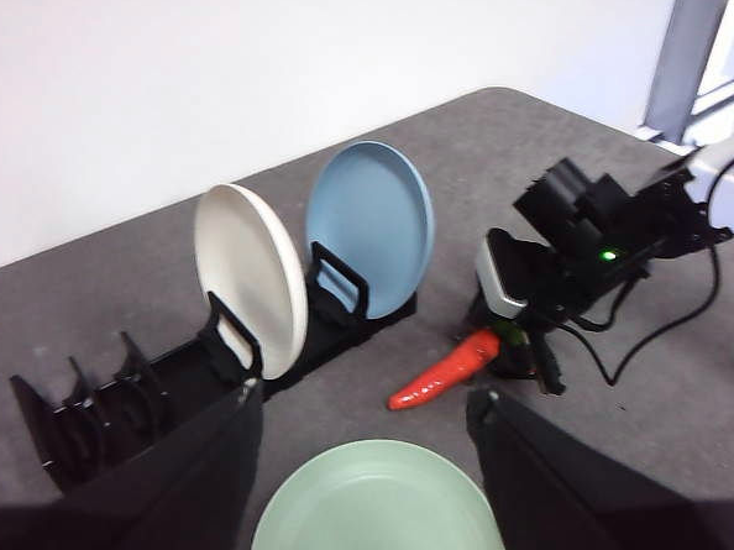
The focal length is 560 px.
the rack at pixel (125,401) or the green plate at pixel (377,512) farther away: the rack
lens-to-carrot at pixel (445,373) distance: 0.585 meters
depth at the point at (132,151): 0.822 meters
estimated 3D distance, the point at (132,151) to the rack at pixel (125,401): 0.408 meters
